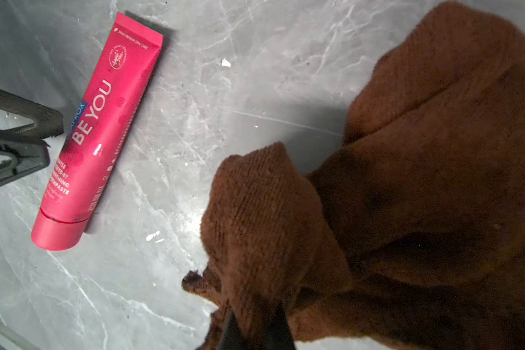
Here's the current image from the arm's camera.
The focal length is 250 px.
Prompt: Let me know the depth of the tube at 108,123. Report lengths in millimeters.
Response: The distance from the camera to the tube at 108,123 is 150 millimeters.

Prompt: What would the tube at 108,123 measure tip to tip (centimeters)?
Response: Taking its longest dimension, the tube at 108,123 measures about 15 centimeters.

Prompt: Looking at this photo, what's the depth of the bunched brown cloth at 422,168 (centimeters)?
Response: The range from the camera to the bunched brown cloth at 422,168 is 10 centimeters.

